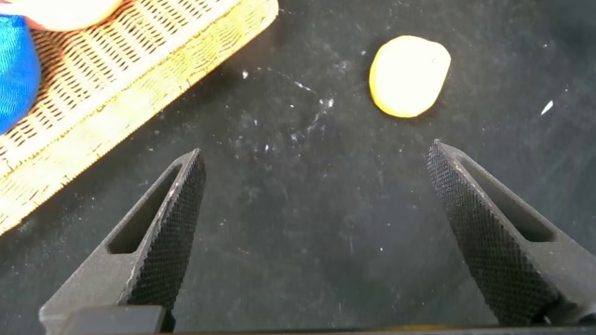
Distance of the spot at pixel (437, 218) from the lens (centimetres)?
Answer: About 28.6 cm.
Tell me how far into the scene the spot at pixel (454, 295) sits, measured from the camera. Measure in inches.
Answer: About 10.7 in.
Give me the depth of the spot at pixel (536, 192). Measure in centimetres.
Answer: About 29.7 cm.
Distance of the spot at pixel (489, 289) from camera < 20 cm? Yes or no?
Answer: Yes.
